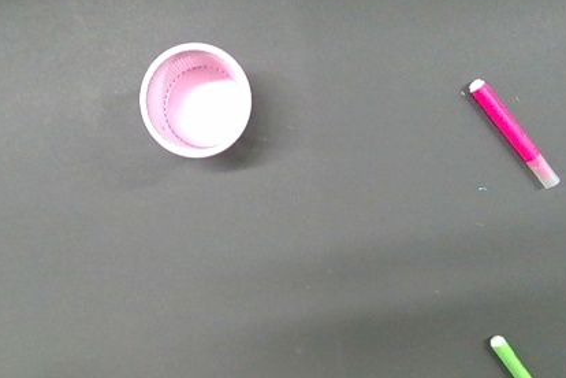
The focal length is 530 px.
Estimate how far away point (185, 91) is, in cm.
51.3
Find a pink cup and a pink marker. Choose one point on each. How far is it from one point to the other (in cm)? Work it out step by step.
Pink cup: at (194, 88), depth ≈ 51.6 cm
Pink marker: at (486, 96), depth ≈ 51.1 cm
Difference across the image ≈ 28.3 cm
Depth difference = 51.6 - 51.1 = 0.5 cm
Straight-line distance = sqrt(difference across the image^2 + depth difference^2) = sqrt(28.3^2 + 0.5^2) = 28.3 cm
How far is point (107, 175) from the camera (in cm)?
53.8
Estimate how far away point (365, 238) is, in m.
0.550
